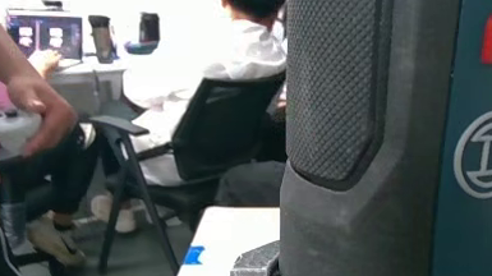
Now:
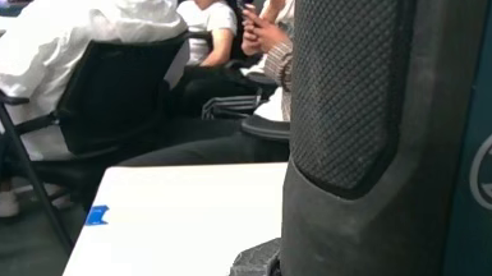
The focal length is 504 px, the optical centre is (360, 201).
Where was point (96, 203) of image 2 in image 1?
[195, 243]
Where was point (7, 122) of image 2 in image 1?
[130, 150]
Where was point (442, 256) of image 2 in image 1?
on the gripper
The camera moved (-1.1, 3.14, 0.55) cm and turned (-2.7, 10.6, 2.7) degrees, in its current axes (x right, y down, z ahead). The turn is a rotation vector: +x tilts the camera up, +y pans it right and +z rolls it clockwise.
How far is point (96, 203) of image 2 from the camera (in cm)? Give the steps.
Match in image 1: (195, 243)
Lens distortion: small
Without the rotation = (195, 243) rotated by (2.7, -10.6, -2.7) degrees = (86, 232)
Parallax in y = 232 − 203 = 29 px
Pixels from centre = 232 − 201 = 31 px
Depth = (focal length × move down − pixels from centre × move ahead) / parallax = (504 × 3.14 − 31 × 0.55) / 29 = (1582.56 − 17.05) / 29 = 1565.51 / 29 = 54.0 cm
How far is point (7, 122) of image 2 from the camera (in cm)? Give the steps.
Match in image 1: (130, 150)
Lens distortion: too large to triangulate
Depth by eye ≈ 127.6 cm
